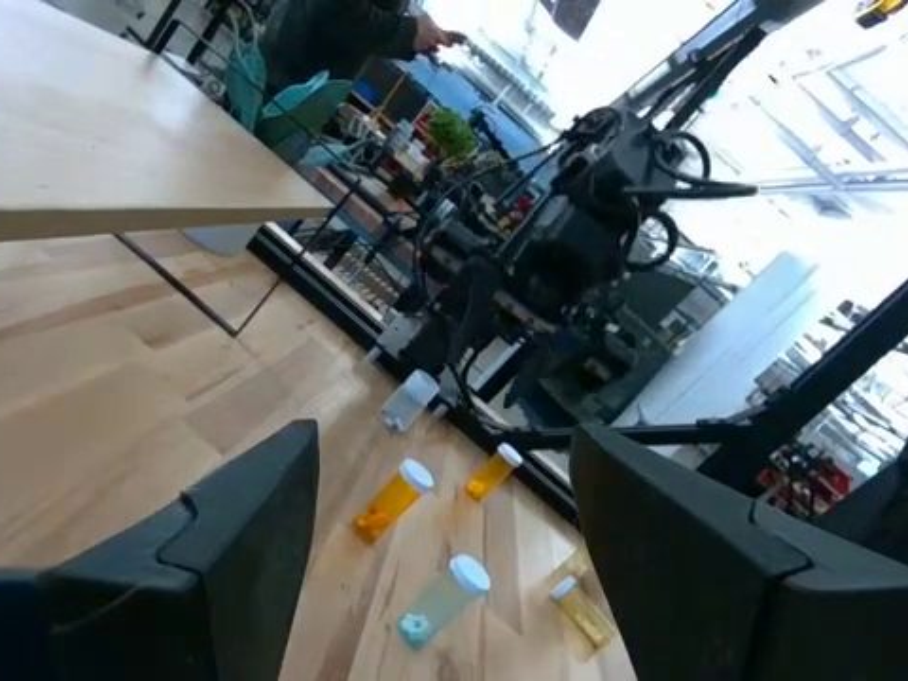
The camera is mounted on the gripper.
Q1. Give me the depth of the white cap at (x=470, y=576). Answer in millimeters.
A1. ~370 mm

Q2. Do the fingers need to come up or go down in the wrist cam's view to aim at the yellow bottle at (x=411, y=481)?
A2. Down

Q3. Please state the horizontal and vertical adjustment that aligns the gripper's axis with the white cap at (x=470, y=576). Answer in millimeters.
A3. Right: 31 mm; down: 202 mm

Q4. In gripper-forward terms, how far away is the yellow bottle at (x=411, y=481) from the tips in millimeters?
A4. ~277 mm

